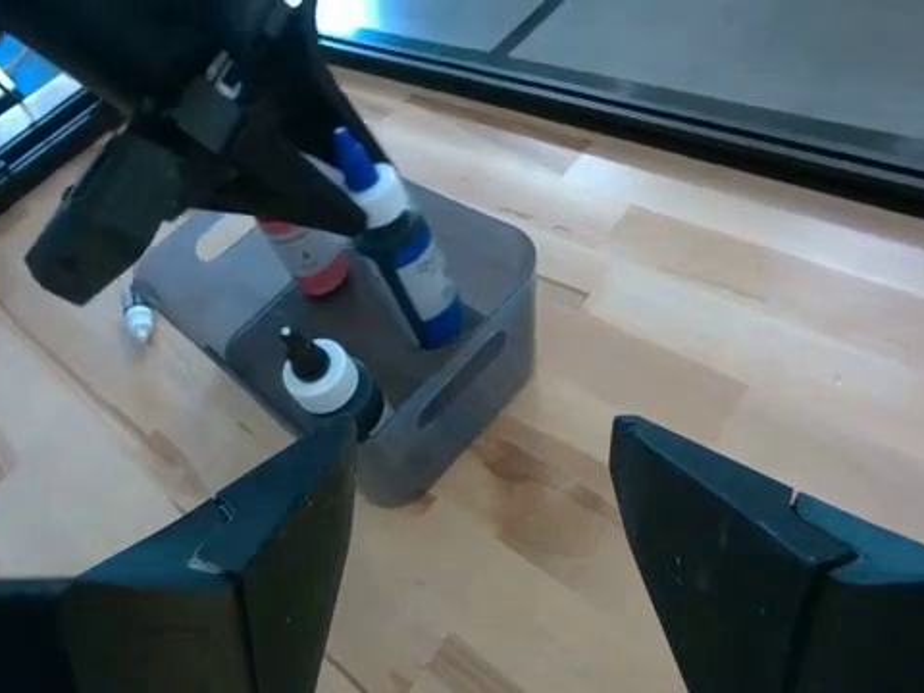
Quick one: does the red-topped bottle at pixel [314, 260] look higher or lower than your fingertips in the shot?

The red-topped bottle at pixel [314, 260] is higher in the shot.

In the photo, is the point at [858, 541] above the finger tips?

No.

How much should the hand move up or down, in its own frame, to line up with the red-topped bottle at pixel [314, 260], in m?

The gripper's vertical error to the red-topped bottle at pixel [314, 260], expressed in its own frame, is 0.032 m down.

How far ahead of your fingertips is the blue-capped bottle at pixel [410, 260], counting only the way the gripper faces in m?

The blue-capped bottle at pixel [410, 260] is 0.178 m ahead.

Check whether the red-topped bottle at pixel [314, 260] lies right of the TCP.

No

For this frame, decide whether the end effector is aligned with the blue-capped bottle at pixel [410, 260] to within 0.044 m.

Yes

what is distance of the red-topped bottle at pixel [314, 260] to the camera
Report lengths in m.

0.382 m.

